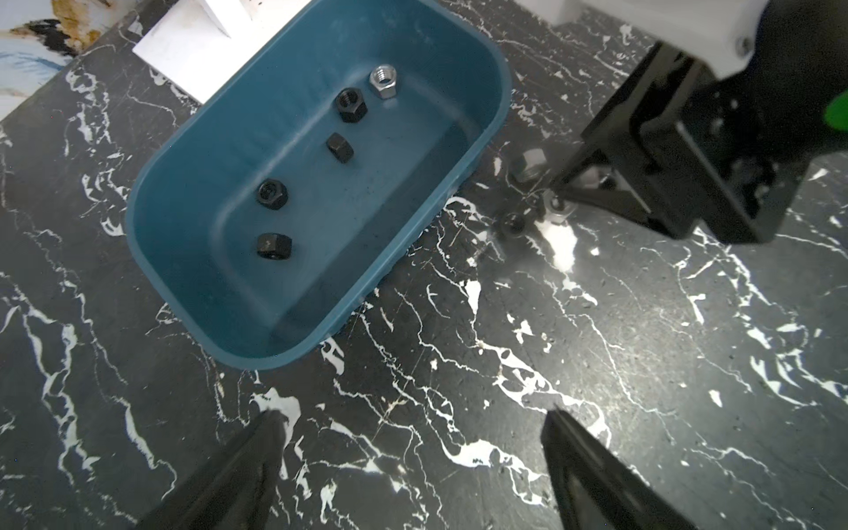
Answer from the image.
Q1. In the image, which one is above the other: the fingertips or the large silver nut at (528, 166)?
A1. The large silver nut at (528, 166).

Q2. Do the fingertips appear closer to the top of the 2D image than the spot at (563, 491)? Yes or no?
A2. Yes.

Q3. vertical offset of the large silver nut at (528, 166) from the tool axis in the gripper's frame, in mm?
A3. Up: 46 millimeters.

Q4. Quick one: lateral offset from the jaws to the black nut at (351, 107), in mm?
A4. Left: 53 millimeters.

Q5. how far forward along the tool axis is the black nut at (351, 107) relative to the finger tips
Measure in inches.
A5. 8.3 inches.

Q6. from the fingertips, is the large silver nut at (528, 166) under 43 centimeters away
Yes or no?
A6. Yes.

